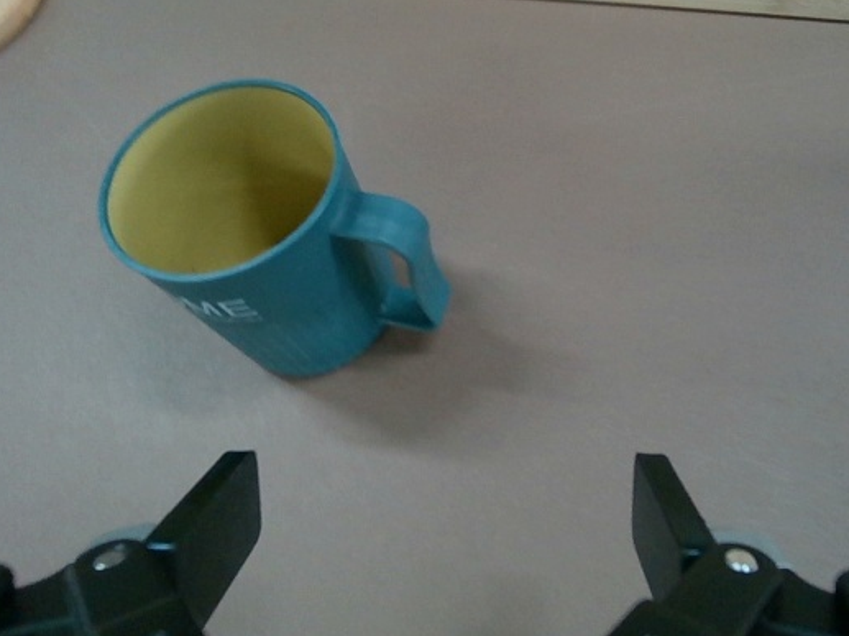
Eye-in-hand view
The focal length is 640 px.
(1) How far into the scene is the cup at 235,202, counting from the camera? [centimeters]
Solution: Somewhere near 26.9 centimeters.
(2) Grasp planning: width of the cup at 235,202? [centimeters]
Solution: It measures about 7.1 centimeters.
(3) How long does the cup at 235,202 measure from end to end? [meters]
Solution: Probably 0.121 meters.
